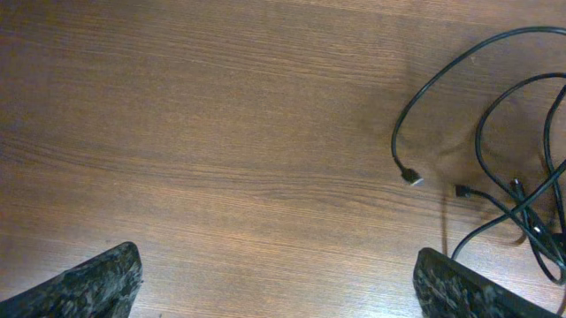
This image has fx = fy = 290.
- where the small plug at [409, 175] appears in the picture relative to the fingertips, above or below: above
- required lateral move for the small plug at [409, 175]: right
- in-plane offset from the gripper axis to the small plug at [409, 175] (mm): right 171, then down 118
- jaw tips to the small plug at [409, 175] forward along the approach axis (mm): 270
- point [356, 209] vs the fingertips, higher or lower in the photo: higher
